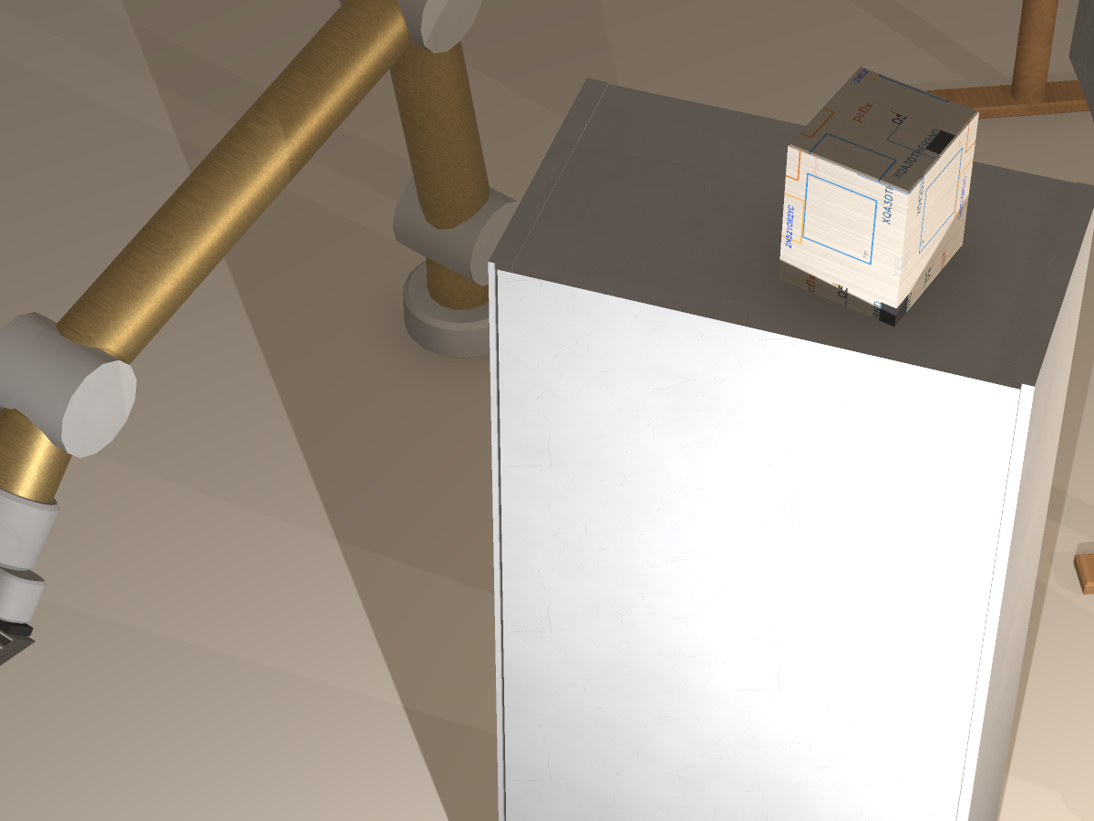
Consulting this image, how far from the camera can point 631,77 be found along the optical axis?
8.234ft

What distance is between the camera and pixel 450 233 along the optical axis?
7.206 feet

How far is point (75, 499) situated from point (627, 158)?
29.49 inches

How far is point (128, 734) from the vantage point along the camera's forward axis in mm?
2012

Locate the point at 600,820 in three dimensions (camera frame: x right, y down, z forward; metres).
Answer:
(0.031, 0.236, 1.757)

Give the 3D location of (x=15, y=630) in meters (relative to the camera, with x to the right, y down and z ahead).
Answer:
(-0.331, 0.137, 1.903)

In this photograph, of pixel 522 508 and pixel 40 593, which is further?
pixel 40 593

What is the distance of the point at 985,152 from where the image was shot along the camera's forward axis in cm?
244.0

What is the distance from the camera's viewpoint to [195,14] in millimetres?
2571

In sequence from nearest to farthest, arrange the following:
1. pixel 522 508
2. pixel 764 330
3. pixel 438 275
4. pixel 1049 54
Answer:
1. pixel 764 330
2. pixel 522 508
3. pixel 438 275
4. pixel 1049 54

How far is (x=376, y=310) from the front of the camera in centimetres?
230.7

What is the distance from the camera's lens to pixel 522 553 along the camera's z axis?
162.1cm

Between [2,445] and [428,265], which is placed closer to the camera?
[2,445]

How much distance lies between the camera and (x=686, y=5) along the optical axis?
8.461ft

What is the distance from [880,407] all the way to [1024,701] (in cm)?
62.2

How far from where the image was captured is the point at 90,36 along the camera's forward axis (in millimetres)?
2549

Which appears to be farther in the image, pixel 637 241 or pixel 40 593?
pixel 40 593

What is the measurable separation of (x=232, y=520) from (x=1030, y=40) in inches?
29.88

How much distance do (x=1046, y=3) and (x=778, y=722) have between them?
932 millimetres

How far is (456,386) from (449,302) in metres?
0.062

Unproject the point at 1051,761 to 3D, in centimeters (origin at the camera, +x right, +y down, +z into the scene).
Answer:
(33.0, 22.9, 199.5)

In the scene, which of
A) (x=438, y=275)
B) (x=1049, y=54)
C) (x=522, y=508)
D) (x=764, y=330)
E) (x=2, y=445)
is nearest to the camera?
(x=764, y=330)
